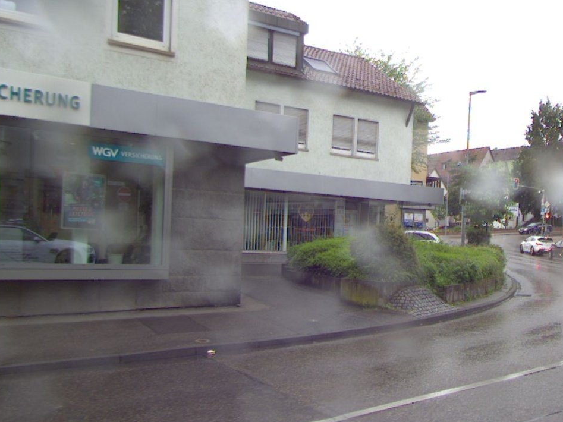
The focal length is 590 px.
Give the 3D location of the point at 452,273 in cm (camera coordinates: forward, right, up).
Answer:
(1424, 430, -149)

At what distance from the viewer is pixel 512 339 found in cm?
865

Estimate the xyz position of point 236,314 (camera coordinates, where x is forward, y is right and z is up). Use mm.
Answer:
(10234, -751, -1732)

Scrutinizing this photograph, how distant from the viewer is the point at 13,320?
30.7 ft

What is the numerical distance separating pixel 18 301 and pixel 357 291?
6.39 metres

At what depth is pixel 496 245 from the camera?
20.0m

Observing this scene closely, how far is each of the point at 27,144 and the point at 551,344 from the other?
1283 centimetres

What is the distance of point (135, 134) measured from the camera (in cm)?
1022

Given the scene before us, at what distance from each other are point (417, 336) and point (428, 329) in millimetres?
554

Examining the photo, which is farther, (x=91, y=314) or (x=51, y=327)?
(x=91, y=314)

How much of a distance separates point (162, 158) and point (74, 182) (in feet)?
4.78

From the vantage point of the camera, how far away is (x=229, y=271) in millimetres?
11348

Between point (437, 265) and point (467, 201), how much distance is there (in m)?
8.72

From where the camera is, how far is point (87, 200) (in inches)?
401

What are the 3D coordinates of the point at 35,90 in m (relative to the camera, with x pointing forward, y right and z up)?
(9.30, -3.62, 1.71)

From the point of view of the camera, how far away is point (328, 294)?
12.9 meters

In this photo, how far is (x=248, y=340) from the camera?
867cm

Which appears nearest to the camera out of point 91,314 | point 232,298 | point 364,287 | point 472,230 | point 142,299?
point 91,314

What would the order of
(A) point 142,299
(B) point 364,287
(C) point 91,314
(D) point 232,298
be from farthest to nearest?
(B) point 364,287 > (D) point 232,298 > (A) point 142,299 > (C) point 91,314

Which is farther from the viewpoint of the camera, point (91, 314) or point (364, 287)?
point (364, 287)

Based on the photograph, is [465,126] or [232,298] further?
[465,126]

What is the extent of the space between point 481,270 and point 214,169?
8857mm

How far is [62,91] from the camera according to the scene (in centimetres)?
951
